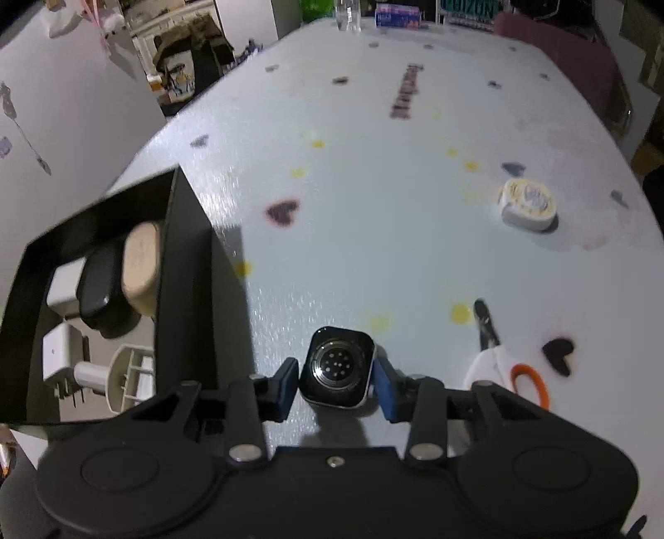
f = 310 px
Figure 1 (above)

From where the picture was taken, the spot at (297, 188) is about 26.2 cm away.
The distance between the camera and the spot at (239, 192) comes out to 26.7 cm.
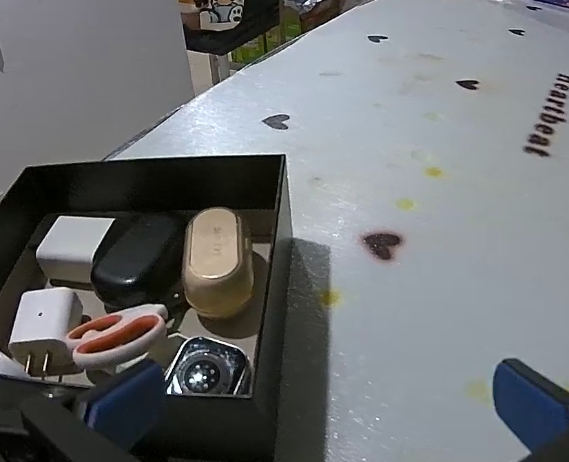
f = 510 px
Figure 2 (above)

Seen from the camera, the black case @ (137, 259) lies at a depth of 31.4 cm.
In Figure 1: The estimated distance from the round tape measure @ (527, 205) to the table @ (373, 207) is 12.9 cm.
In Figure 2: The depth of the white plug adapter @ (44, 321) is 28.3 cm.
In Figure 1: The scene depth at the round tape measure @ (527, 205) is 21.1 cm.
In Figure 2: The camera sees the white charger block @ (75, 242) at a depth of 33.4 cm.
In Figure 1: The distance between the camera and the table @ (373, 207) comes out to 24.1 cm.
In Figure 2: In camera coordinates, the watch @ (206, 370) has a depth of 24.5 cm.
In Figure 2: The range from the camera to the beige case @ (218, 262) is 29.2 cm.
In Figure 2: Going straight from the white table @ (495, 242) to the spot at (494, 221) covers 2.4 cm.
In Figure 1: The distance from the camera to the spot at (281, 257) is 22.3 cm.
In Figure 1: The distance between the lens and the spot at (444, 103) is 33.4 cm.
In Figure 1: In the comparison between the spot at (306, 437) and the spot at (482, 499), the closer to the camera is the spot at (482, 499).
